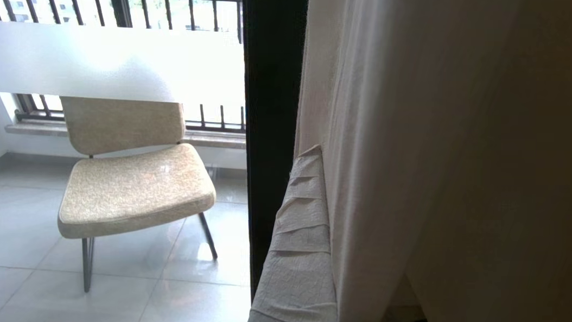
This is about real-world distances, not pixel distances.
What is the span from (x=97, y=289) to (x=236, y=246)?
62.0 centimetres

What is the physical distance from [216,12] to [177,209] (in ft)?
3.45

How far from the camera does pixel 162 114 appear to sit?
172.1 centimetres

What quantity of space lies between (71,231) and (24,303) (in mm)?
458

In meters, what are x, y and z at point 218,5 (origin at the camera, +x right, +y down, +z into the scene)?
(-0.342, -0.785, 1.822)

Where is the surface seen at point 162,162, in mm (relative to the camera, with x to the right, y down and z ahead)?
(-573, 12, 1649)

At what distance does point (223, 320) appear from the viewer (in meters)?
1.39

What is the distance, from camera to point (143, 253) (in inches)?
65.21

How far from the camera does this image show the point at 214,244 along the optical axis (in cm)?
168.6

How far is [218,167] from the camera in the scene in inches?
83.97

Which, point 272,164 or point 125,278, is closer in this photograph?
point 272,164

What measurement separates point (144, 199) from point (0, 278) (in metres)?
0.77

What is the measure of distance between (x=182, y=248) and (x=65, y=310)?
51.6 cm

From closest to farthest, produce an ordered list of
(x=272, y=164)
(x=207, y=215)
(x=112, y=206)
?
1. (x=272, y=164)
2. (x=112, y=206)
3. (x=207, y=215)

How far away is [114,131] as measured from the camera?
1.68 m

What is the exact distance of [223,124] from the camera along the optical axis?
2.11 meters

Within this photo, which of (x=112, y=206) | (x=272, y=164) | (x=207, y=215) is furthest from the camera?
(x=207, y=215)

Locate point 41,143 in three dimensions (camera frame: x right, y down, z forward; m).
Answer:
(-1.471, -0.102, 2.140)

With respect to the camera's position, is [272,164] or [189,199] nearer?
[272,164]

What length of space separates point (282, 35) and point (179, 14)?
1762 millimetres

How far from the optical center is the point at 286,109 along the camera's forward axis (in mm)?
337

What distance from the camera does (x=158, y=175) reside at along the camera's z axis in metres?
1.56
